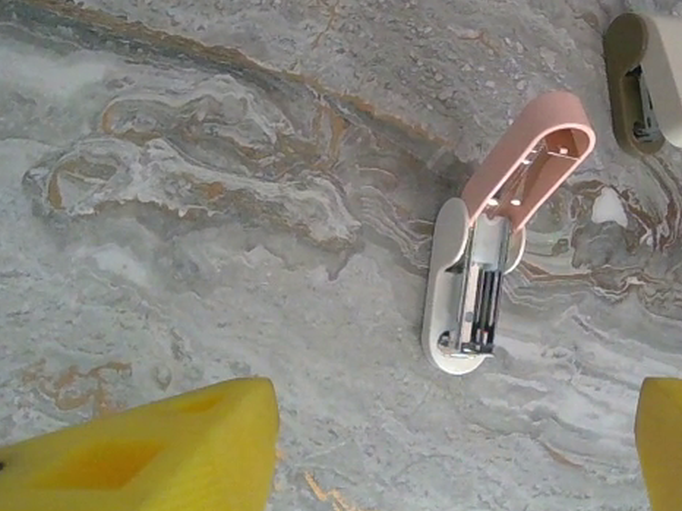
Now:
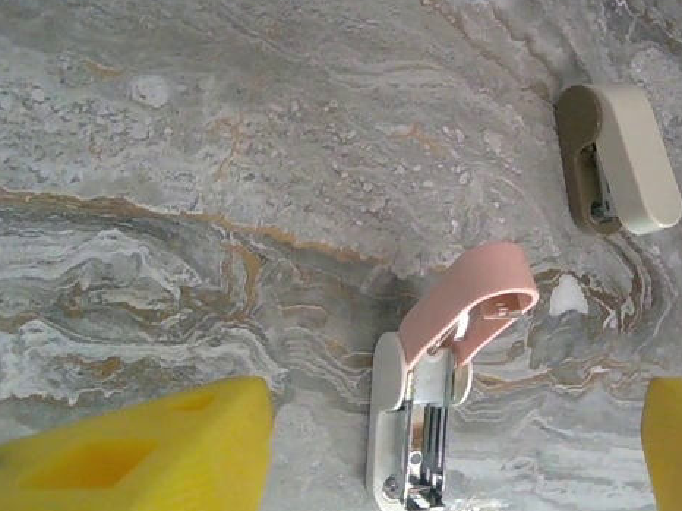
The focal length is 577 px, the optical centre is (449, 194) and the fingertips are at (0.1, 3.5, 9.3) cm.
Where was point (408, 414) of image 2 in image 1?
[465, 274]
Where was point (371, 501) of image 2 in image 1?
[425, 356]
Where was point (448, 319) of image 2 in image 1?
[514, 158]
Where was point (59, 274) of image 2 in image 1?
[181, 104]
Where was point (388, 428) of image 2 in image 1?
[446, 286]
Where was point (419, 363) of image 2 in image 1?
[478, 222]
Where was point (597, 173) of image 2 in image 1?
[640, 94]
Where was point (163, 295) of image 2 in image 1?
[262, 137]
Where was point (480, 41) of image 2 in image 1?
out of view
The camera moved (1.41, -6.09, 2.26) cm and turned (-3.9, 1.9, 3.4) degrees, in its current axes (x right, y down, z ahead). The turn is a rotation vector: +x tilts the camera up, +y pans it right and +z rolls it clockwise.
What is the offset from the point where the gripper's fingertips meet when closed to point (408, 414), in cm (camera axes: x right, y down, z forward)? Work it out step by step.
In image 1: (465, 274)
Lens distortion: small
Corrected for the turn = (465, 274) rotated by (3.9, -1.9, -3.4) degrees = (449, 234)
Shift in y = 234 - 414 = -180 px
Pixels from centre = 234 - 194 = 40 px
Depth = (focal length · move down - pixels from centre · move ahead) / shift = (577 · (-6.09) - 40 · 2.26) / (-180) = (-3513.93 - 90.4) / (-180) = -3604.33 / (-180) = 20.0 cm
Right of the camera = (x - centre x) · depth / focal length = (408 - 449) · 20.0 / 577 = -1.4 cm
Down from the camera = (y - centre y) · depth / focal length = (414 - 194) · 20.0 / 577 = 7.6 cm
Offset = (right, down, depth) - fingertips = (-1.4, 7.6, 20.0) - (0.1, 3.5, 9.3) = (-1.5, 4.1, 10.7) cm
Between the fingers? no
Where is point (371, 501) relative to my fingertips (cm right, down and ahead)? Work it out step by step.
In image 1: (425, 356)
Lens distortion: small
Corrected for the turn = (425, 356) rotated by (3.9, -1.9, -3.4) degrees = (415, 316)
Shift in y = 316 - 501 = -185 px
Pixels from centre = 316 - 194 = 122 px
Depth = (focal length · move down - pixels from centre · move ahead) / shift = (577 · (-6.09) - 122 · 2.26) / (-185) = (-3513.93 - 275.72) / (-185) = -3789.65 / (-185) = 20.5 cm
Right of the camera = (x - centre x) · depth / focal length = (371 - 449) · 20.5 / 577 = -2.8 cm
Down from the camera = (y - centre y) · depth / focal length = (501 - 194) · 20.5 / 577 = 10.9 cm
Offset = (right, down, depth) - fingertips = (-2.8, 10.9, 20.5) - (0.1, 3.5, 9.3) = (-2.9, 7.4, 11.2) cm
Between the fingers? no
